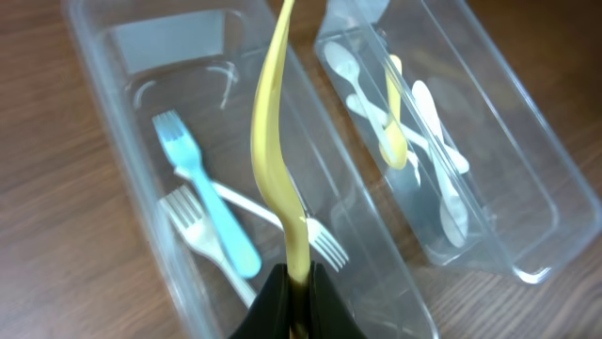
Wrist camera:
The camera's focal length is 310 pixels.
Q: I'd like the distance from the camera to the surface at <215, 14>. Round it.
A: About 26 centimeters.
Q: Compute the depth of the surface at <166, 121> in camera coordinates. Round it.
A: About 28 centimeters.
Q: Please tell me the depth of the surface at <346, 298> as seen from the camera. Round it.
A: About 28 centimeters.
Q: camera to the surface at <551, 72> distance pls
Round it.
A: About 48 centimeters.
